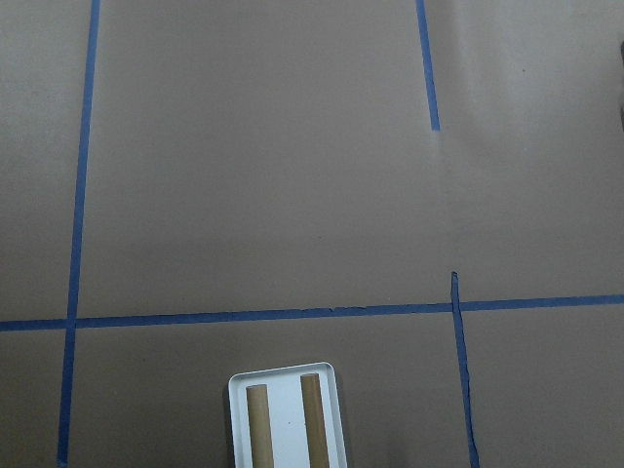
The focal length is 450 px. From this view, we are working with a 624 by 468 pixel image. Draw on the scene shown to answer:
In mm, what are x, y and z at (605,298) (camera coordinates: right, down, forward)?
(324, 69, 499)

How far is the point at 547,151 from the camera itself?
1.764ft

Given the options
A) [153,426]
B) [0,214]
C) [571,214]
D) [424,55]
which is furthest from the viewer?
[424,55]

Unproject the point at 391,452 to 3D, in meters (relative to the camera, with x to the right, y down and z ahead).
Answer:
(0.078, 0.214, 0.449)

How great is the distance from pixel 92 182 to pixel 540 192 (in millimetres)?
506

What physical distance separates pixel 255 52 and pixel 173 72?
0.331 ft

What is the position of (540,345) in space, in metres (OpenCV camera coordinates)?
(0.243, 0.116, 0.483)

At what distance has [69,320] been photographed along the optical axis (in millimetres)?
460

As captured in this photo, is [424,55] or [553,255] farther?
[424,55]

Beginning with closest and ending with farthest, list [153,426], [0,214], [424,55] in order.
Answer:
[153,426]
[0,214]
[424,55]

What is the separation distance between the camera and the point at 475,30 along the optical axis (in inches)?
22.48

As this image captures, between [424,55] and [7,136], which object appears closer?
[7,136]

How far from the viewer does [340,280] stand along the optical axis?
0.487 m

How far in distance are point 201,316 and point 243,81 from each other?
10.86 inches

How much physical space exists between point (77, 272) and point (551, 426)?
0.515 m

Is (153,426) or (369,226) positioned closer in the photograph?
(153,426)

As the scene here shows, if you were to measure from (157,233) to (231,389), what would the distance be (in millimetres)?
181

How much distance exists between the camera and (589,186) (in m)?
0.530

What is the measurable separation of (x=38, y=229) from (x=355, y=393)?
37.4 centimetres

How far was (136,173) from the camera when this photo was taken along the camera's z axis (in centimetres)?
50.1

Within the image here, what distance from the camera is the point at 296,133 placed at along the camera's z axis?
524 mm

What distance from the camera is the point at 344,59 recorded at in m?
0.550

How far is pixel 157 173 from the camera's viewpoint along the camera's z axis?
0.503m
